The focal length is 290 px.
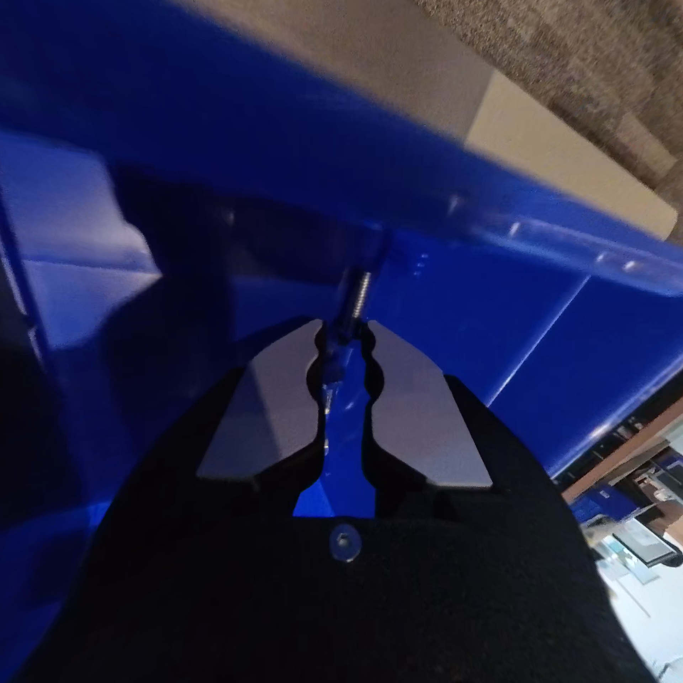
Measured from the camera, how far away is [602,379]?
2.78 inches

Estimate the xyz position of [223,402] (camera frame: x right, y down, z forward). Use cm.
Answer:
(-3.3, 1.7, 8.2)

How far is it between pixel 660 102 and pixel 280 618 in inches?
75.40

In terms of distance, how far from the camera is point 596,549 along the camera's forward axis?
102.13 inches

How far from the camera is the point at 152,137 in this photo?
34mm

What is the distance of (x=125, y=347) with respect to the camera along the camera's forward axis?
0.113 metres

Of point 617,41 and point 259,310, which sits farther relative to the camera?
point 617,41

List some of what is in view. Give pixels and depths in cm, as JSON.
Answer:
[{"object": "bolt", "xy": [359, 297], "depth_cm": 13.3}, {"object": "bin", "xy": [480, 332], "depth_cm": 9.6}]

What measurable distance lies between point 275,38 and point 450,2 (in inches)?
39.22

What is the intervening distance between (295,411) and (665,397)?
154.8 centimetres

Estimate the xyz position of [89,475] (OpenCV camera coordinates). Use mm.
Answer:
(-126, 67, 144)

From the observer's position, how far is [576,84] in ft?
3.078

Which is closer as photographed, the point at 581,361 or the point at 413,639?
the point at 413,639

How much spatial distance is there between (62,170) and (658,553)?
2750mm

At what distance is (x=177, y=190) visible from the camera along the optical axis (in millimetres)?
90

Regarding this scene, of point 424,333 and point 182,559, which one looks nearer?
point 182,559

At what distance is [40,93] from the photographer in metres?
0.028

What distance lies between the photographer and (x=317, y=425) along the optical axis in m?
0.076
